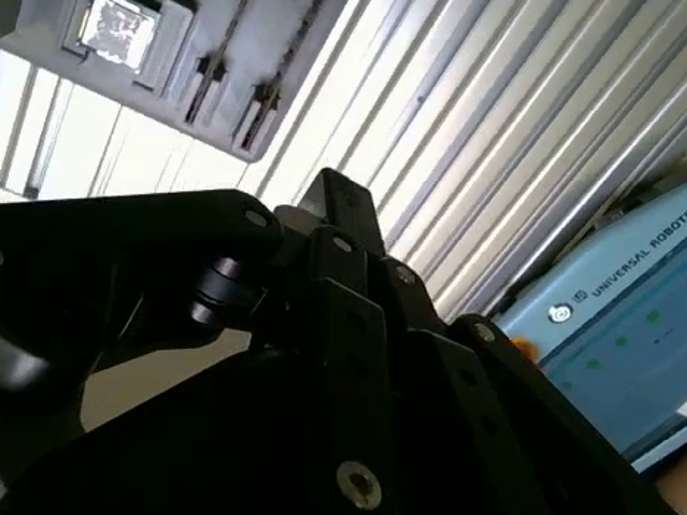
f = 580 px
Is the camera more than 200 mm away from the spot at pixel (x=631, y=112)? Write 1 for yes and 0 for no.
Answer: 1
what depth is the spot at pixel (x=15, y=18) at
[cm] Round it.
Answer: Roughly 30 cm.
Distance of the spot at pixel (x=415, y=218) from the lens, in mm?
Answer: Close to 408 mm.
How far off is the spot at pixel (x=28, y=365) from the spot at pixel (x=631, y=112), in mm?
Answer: Close to 392 mm.
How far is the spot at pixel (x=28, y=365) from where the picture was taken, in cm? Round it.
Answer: Roughly 6 cm from the viewpoint.
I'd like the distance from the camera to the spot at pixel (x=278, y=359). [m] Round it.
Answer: 0.09 m from the camera.
